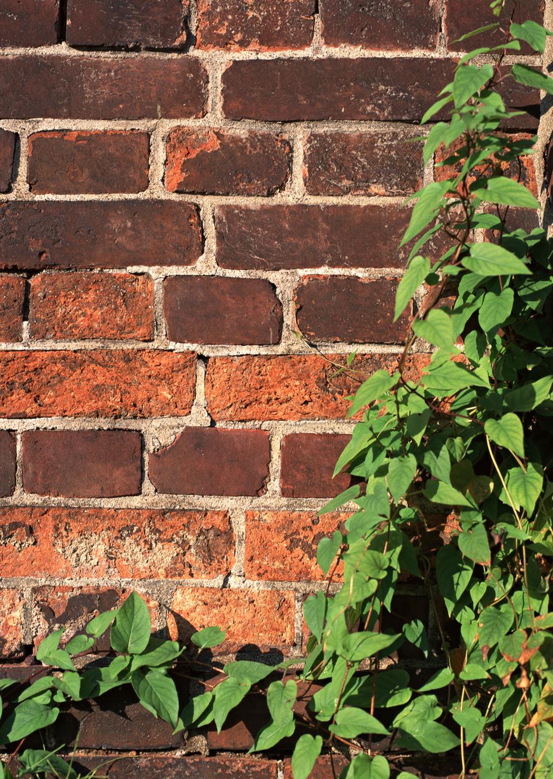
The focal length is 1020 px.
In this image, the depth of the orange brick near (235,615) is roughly 94.2 cm.
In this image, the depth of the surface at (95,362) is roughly 94.9 cm.
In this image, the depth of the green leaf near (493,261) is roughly 77.9 cm.
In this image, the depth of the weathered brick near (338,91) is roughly 94.6 cm.
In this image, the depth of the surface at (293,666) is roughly 93.9 cm.
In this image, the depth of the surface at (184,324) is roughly 94.7 cm.
